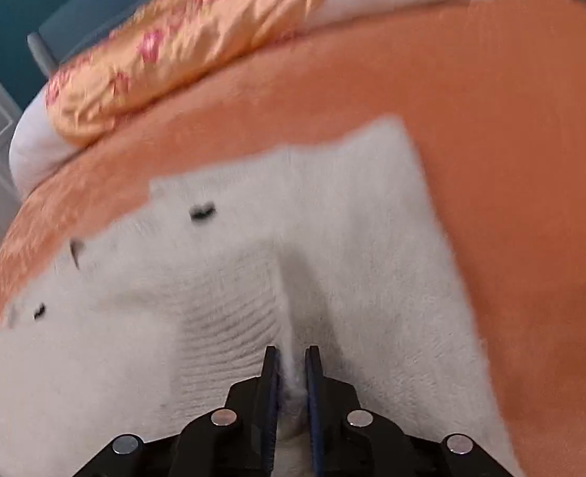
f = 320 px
When the point at (453,276) and the sweater @ (372,223) are compared by distance to the camera, the closer is the point at (453,276).
The ribbed cuff @ (236,318) sits 6.0 in from the camera.
From where the picture was taken, the point at (207,425) is about 2.7 in away.
